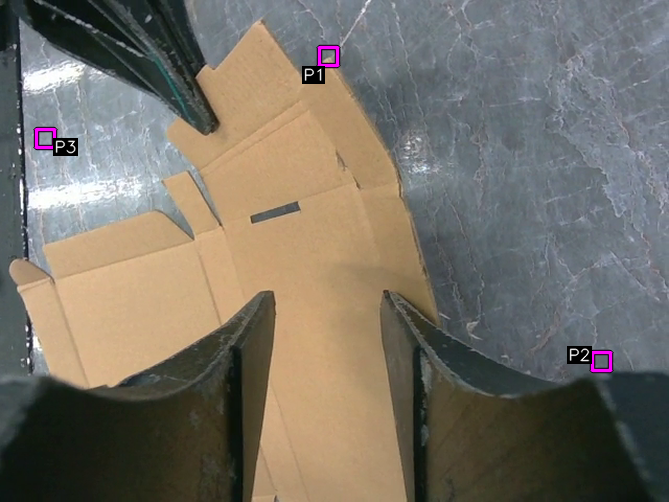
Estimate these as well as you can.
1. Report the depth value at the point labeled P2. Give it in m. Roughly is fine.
0.23
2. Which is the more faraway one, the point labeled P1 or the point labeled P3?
point labeled P3
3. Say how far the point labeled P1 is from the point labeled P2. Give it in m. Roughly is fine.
0.26
